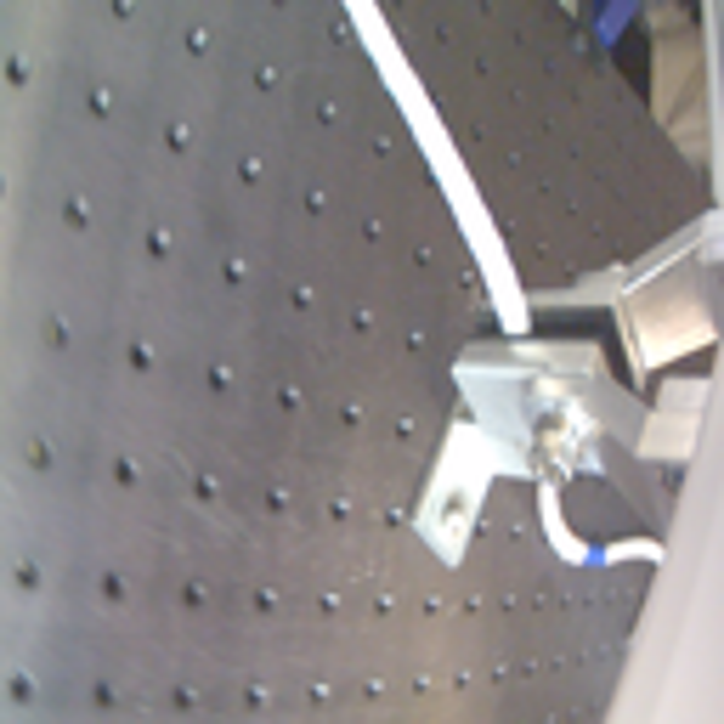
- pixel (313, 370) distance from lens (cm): 19.3
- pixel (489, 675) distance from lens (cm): 24.6
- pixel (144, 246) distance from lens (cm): 15.9
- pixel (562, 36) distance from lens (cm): 28.8
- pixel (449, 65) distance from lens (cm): 23.4
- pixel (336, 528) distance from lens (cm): 19.8
